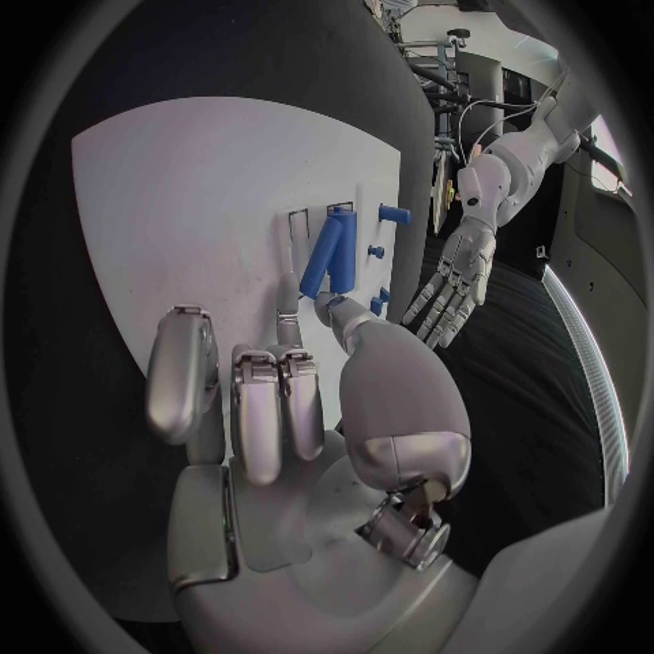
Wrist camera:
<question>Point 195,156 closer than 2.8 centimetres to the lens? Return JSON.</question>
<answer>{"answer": false}</answer>
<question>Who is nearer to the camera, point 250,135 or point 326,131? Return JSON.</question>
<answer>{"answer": "point 250,135"}</answer>
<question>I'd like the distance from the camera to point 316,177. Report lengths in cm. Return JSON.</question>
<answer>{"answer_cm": 13.7}</answer>
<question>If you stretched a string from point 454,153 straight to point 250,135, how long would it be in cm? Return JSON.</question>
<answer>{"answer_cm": 161.0}</answer>
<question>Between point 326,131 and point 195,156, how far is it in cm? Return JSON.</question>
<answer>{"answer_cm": 11.3}</answer>
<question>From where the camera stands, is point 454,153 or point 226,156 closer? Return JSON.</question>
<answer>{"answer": "point 226,156"}</answer>
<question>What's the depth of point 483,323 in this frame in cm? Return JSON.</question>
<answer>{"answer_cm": 99.6}</answer>
